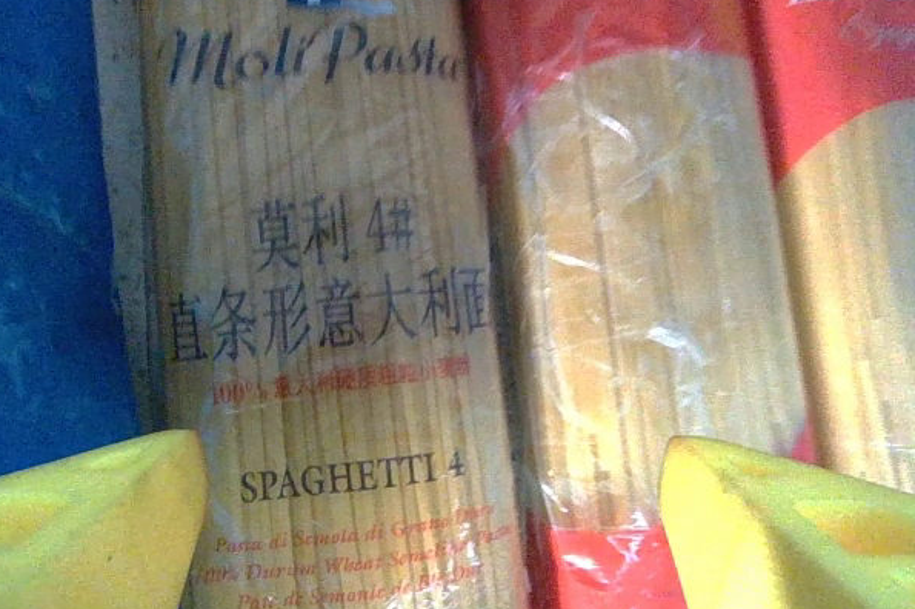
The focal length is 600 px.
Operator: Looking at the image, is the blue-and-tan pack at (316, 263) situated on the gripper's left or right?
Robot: Left
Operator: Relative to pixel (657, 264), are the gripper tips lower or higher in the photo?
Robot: Lower
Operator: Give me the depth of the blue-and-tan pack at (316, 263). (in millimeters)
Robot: Roughly 124 mm
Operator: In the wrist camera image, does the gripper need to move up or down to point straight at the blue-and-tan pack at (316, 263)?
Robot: Up
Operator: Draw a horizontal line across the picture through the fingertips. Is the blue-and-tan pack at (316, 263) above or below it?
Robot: Above
